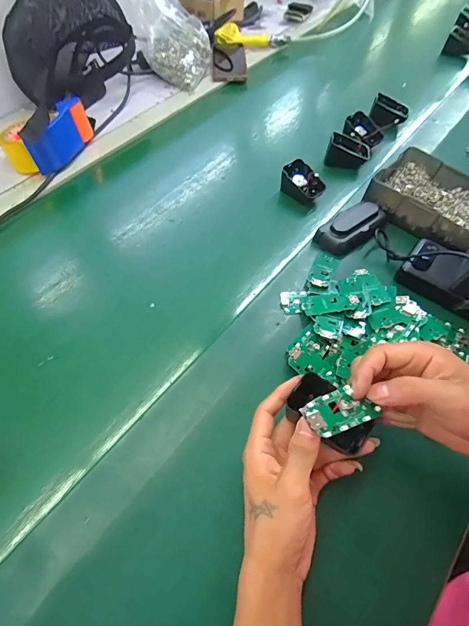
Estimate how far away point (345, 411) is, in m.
0.262
